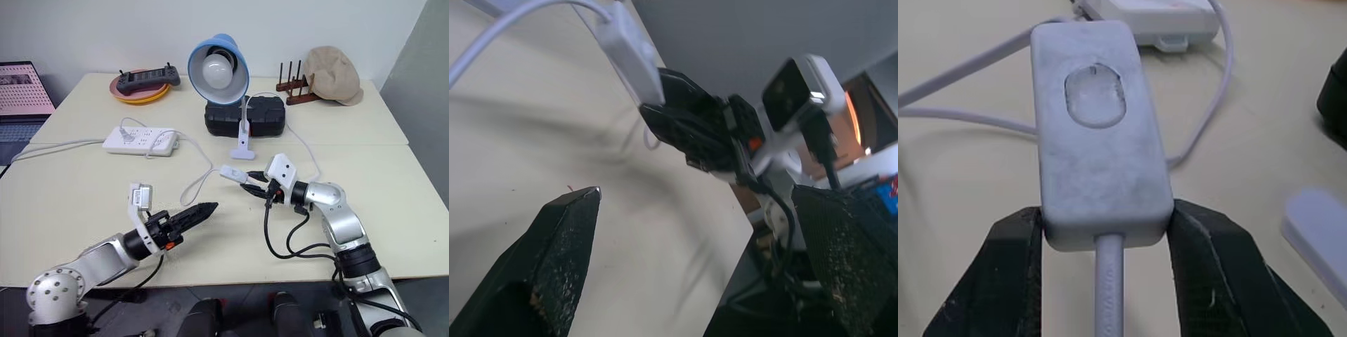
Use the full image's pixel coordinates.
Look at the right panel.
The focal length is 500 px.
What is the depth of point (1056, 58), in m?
0.110
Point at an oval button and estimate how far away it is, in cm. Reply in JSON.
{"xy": [1093, 99], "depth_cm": 10.5}
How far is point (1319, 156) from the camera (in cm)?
29.8
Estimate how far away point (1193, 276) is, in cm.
8.0
